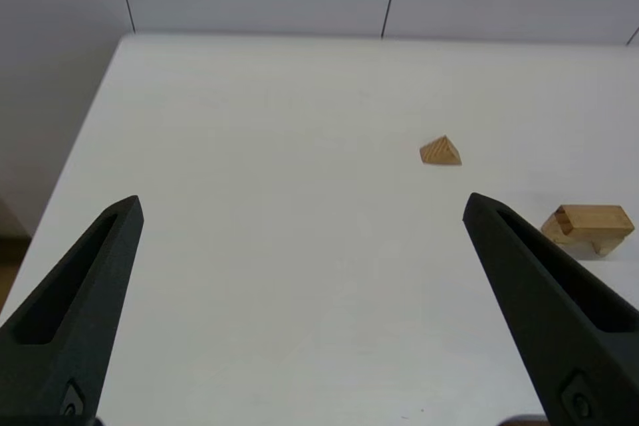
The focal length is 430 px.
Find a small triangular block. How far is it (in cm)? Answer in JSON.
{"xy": [439, 153], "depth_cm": 50.5}
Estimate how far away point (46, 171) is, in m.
0.966
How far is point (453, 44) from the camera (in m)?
0.672
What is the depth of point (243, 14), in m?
0.656
